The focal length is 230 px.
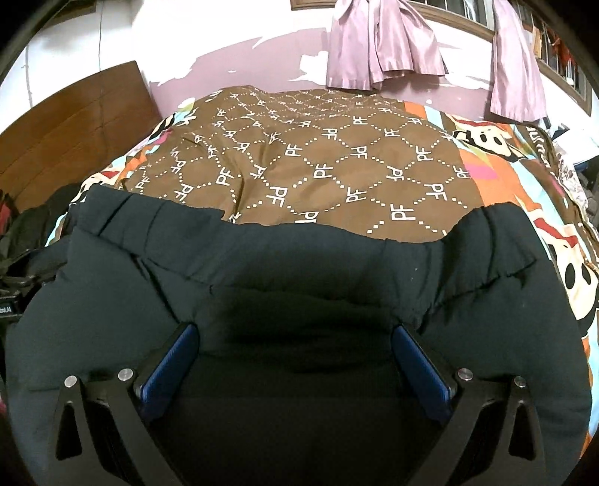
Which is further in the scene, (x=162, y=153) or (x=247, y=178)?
(x=162, y=153)

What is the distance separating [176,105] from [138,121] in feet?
0.761

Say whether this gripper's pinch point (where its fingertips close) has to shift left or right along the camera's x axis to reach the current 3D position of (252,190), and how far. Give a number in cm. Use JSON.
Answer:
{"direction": "left", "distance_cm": 6.3}

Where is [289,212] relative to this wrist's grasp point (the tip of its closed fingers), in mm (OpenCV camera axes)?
(-9, -94, 149)

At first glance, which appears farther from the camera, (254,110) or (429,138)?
(254,110)

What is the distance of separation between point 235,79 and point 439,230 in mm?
1090

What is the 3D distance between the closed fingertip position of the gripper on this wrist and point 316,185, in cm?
21.4

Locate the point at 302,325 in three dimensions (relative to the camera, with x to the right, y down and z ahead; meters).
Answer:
(0.004, 0.037, 0.125)

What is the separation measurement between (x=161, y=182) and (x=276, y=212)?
209 mm

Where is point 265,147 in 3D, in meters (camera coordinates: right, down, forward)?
(-0.052, -0.194, 0.364)

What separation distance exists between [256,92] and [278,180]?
60.8cm

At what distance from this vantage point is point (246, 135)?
386mm

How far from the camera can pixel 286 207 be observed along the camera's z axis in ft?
0.932

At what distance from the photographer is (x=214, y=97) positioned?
0.652m

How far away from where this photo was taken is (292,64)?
71.6 centimetres

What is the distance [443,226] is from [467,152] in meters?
0.201

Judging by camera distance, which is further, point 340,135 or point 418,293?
point 340,135

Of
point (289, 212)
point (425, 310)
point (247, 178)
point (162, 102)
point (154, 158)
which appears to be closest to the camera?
point (425, 310)

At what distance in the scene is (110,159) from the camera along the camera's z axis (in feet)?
2.333

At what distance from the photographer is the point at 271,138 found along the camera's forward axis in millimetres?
377

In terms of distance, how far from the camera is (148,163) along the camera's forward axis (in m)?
0.371

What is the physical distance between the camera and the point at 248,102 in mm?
599

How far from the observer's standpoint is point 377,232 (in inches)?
8.47

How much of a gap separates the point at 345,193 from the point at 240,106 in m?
0.546

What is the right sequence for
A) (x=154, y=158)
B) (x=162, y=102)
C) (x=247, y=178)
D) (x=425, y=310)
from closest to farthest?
(x=425, y=310) < (x=247, y=178) < (x=154, y=158) < (x=162, y=102)

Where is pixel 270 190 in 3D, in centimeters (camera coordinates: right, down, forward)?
(-3.6, -9.5, 30.8)
